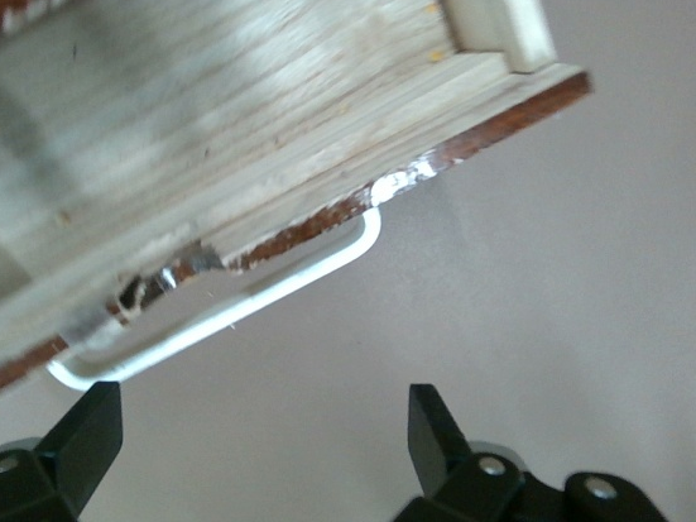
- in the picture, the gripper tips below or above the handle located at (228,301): below
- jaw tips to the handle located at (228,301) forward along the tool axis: 6.5cm
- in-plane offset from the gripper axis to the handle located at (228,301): 2.1cm left and 2.1cm up
